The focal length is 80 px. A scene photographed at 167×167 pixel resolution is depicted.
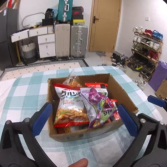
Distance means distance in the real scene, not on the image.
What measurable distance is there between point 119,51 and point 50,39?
281.3cm

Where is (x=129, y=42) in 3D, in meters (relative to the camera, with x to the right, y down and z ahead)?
(1.748, -1.541, 2.392)

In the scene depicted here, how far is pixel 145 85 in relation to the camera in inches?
65.41

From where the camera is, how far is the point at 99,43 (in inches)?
106.51

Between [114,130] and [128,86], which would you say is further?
[128,86]

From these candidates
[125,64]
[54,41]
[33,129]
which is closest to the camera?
[33,129]

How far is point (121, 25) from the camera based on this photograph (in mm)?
2419

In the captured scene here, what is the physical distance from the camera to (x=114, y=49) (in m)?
3.09

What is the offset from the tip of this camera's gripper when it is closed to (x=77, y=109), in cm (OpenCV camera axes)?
(-1.8, 3.0, 4.8)

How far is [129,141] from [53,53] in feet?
7.08

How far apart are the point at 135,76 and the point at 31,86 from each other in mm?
2020

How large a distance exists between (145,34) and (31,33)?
3.05m

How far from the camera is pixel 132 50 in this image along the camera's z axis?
6.995ft

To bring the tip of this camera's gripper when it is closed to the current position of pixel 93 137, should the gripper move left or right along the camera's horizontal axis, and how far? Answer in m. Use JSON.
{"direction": "right", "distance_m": 0.030}

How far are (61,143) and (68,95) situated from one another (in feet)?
0.56

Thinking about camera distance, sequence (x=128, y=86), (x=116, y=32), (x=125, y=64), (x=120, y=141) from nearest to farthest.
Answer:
(x=120, y=141) → (x=128, y=86) → (x=125, y=64) → (x=116, y=32)

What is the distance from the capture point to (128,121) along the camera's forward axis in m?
0.07

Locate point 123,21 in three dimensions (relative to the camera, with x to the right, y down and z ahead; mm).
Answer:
(1652, -2611, 2255)

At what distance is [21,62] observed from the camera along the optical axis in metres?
1.74

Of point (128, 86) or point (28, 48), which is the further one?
point (28, 48)

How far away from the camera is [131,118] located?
7.1 centimetres

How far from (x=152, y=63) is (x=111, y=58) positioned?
1403 mm

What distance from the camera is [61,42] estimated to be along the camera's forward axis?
5.706 feet

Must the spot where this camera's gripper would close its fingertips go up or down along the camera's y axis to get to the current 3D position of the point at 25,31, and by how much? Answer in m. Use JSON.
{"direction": "up", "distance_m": 1.151}

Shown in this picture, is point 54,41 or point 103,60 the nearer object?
point 54,41

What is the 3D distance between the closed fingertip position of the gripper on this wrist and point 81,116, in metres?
0.06

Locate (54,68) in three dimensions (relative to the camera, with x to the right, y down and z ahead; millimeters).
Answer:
(-604, -311, 1584)
